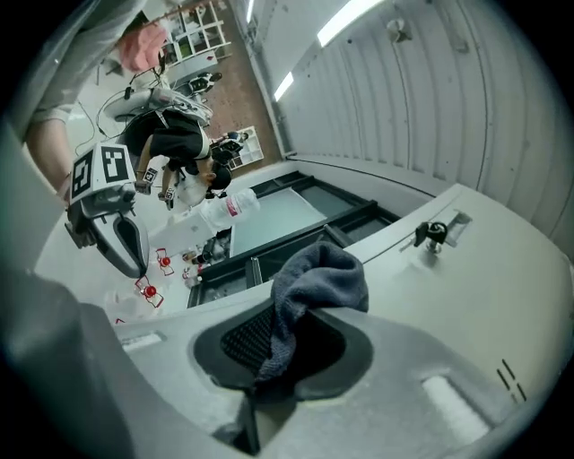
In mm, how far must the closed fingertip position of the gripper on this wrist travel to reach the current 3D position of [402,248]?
153

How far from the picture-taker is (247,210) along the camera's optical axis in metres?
1.24

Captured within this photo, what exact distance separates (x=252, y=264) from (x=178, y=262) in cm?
76.2

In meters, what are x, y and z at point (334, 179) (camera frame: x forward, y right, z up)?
(2.169, 0.807, 0.853)

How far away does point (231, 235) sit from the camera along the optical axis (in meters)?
1.97

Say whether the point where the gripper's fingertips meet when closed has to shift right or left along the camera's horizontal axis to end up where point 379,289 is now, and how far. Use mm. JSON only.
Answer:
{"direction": "right", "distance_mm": 97}

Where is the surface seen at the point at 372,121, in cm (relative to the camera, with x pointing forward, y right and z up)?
(124.4, 104.7, 133.6)

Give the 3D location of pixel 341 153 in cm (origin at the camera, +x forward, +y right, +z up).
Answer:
(213.7, 95.2, 135.1)

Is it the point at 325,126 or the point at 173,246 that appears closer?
the point at 173,246

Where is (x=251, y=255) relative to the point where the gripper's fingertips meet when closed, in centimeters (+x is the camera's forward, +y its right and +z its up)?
(118.9, -34.8, -20.6)

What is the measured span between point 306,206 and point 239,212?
107.2 cm

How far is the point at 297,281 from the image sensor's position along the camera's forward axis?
8.7 cm

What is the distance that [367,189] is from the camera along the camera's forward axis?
5.032 feet

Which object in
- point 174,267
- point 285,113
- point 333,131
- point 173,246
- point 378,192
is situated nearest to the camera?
point 174,267

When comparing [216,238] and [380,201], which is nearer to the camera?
[380,201]

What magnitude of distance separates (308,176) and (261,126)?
248.3cm

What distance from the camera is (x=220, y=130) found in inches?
133.68

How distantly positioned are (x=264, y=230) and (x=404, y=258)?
1.73 m

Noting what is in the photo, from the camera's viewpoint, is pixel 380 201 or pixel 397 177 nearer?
pixel 397 177

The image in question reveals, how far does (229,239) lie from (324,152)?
2.61 m

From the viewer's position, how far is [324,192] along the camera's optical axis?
2.41 metres

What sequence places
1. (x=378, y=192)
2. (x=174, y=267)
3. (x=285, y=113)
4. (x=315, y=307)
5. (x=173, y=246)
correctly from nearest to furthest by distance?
(x=315, y=307) → (x=174, y=267) → (x=173, y=246) → (x=378, y=192) → (x=285, y=113)

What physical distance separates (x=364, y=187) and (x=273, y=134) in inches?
147.67

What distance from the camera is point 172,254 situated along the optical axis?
1189 mm

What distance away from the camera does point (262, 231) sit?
179.3 centimetres

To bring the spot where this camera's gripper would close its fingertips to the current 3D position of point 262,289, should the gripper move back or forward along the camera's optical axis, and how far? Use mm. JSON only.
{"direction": "forward", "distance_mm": 42}

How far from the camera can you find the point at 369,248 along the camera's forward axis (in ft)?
0.51
